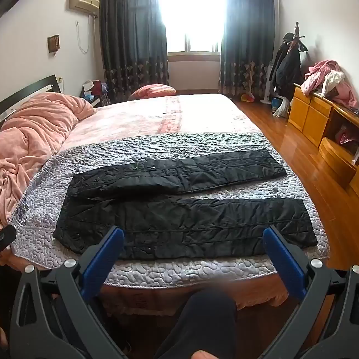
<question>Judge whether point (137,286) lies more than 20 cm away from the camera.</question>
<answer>Yes.</answer>
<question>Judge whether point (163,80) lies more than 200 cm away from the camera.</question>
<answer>Yes.</answer>
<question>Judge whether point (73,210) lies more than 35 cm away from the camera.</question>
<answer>Yes.</answer>
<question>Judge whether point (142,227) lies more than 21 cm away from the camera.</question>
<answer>Yes.</answer>
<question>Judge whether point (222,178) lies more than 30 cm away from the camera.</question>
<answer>Yes.</answer>
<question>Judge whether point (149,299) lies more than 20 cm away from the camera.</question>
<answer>Yes.</answer>
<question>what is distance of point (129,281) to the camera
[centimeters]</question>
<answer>39.4</answer>
